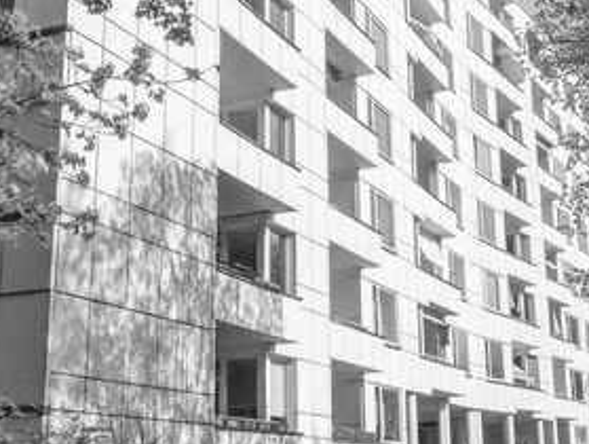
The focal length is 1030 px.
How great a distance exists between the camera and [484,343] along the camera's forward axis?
37.1 m

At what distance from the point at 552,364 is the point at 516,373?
4712 millimetres

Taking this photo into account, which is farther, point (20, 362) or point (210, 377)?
point (210, 377)

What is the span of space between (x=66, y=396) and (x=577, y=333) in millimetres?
37171

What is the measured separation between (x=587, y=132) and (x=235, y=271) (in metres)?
7.80

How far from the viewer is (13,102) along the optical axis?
32.5ft

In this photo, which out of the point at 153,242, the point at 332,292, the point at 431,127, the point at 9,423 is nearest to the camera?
the point at 9,423

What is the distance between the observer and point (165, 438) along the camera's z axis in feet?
57.5

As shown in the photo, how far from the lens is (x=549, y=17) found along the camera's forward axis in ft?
50.6

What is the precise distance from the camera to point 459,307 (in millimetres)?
33870

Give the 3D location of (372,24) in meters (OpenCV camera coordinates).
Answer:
(2.37, -6.00, 30.94)

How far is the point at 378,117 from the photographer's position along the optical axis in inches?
1189

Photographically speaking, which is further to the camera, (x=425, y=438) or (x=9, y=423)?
(x=425, y=438)

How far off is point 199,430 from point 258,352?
12.8ft

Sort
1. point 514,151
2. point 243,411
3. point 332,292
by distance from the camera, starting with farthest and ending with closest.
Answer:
point 514,151
point 332,292
point 243,411

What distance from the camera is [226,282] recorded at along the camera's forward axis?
20.0 meters

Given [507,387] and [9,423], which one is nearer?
[9,423]

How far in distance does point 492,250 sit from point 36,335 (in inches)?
1039

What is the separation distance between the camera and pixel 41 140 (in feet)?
52.6

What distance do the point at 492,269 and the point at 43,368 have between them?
1036 inches

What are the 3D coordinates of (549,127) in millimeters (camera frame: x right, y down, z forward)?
(12309, -4517, 48775)

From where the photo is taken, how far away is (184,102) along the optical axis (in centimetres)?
1912

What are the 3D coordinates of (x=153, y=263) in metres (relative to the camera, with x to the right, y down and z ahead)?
(-2.40, 0.69, 17.85)
